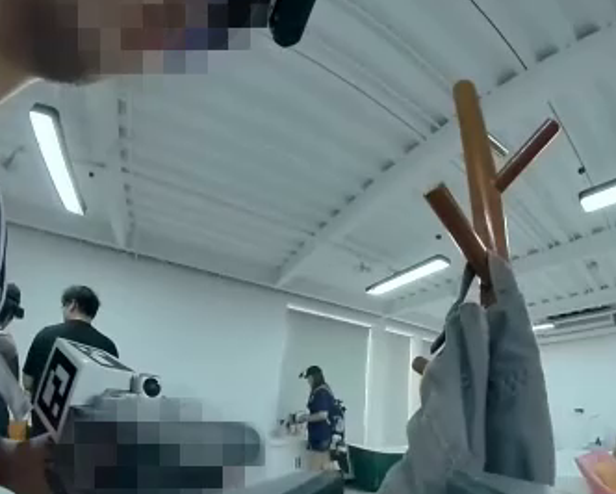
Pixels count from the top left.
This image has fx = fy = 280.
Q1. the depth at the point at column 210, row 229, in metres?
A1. 3.70 metres

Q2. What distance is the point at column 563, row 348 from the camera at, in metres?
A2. 3.11 metres

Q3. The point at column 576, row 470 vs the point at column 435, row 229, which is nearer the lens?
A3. the point at column 576, row 470

